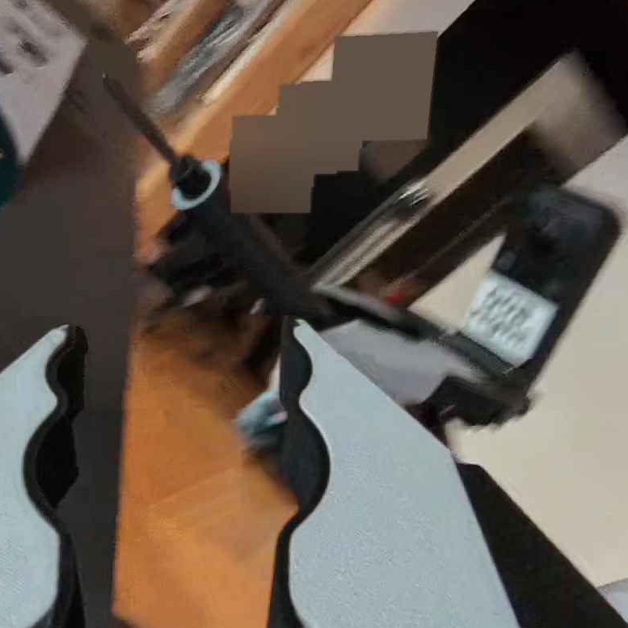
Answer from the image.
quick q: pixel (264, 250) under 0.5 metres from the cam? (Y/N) Y
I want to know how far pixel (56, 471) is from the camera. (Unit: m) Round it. 0.1 metres
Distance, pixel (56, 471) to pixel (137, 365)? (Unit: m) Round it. 2.5 metres
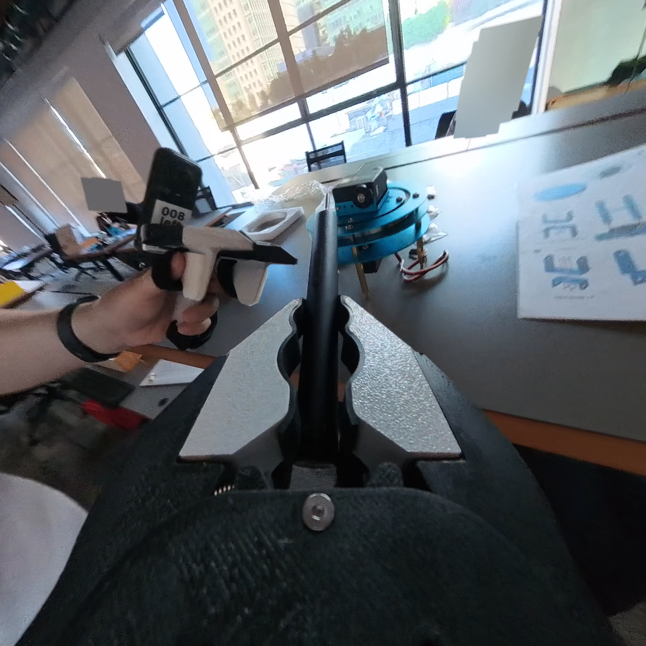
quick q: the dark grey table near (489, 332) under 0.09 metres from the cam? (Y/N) N
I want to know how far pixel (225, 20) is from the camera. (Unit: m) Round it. 3.1 metres
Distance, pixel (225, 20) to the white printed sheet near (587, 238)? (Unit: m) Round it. 4.6 metres
